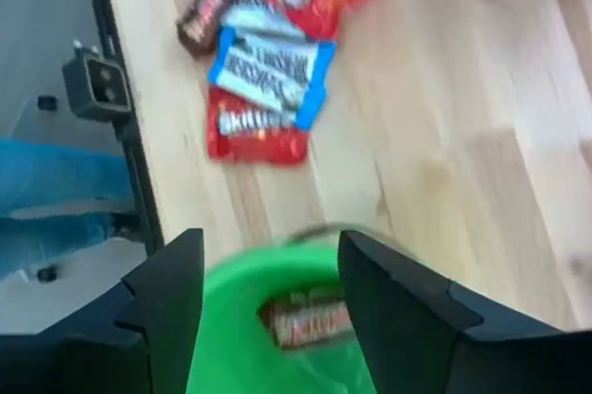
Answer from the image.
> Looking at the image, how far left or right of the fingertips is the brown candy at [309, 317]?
right: 32 mm
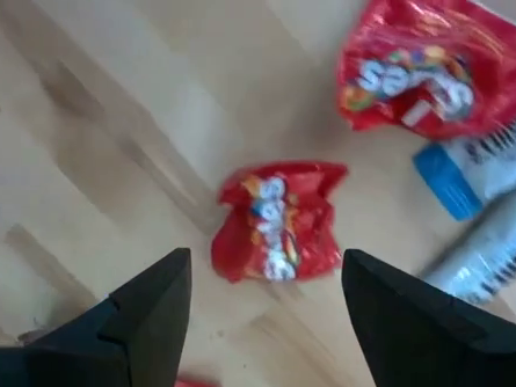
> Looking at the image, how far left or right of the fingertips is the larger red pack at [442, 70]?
right: 66 mm
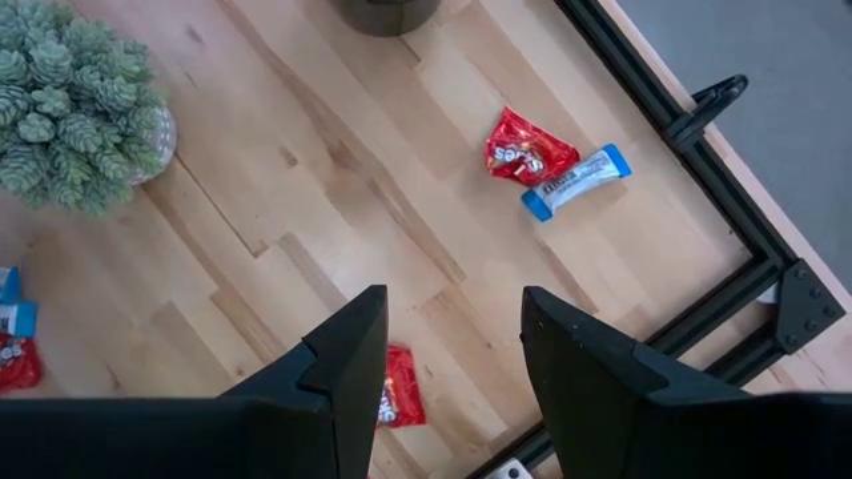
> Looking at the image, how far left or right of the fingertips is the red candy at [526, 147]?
right: 78 mm
